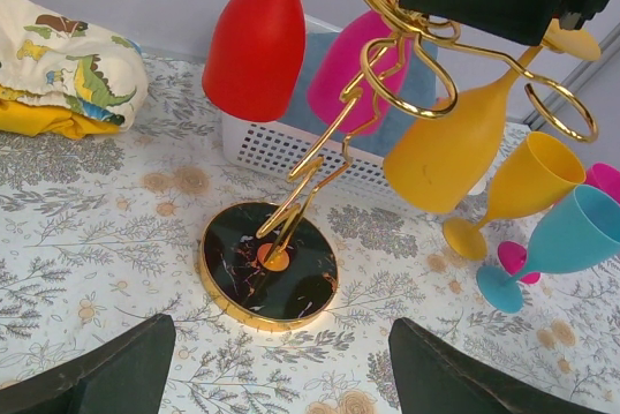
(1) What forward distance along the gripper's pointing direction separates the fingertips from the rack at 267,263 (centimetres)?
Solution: The along-axis distance from the fingertips to the rack at 267,263 works out to 22.4cm.
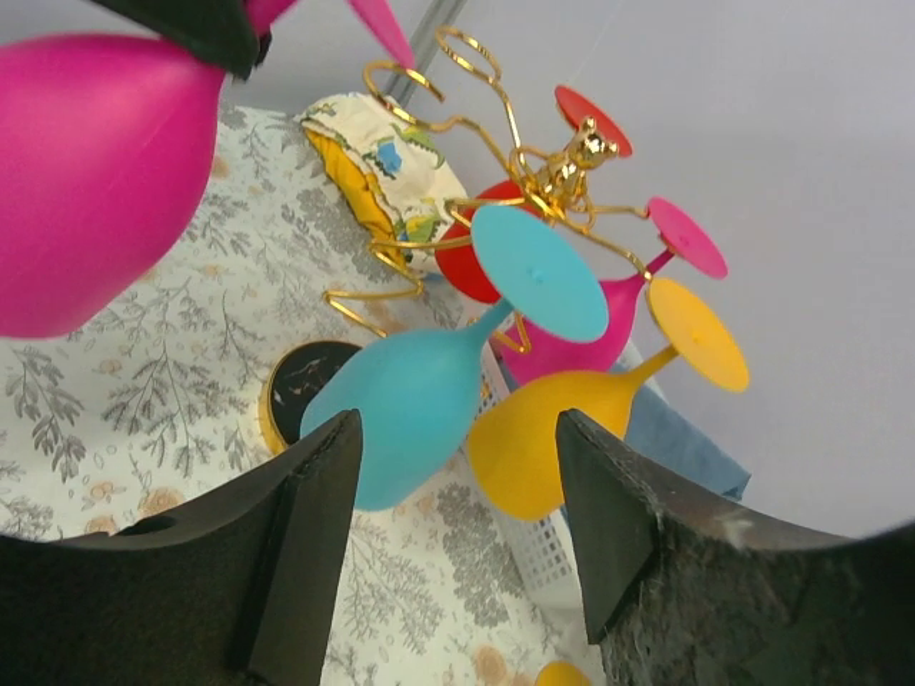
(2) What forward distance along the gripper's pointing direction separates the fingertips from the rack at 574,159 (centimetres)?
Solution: The along-axis distance from the fingertips to the rack at 574,159 works out to 20.6cm.
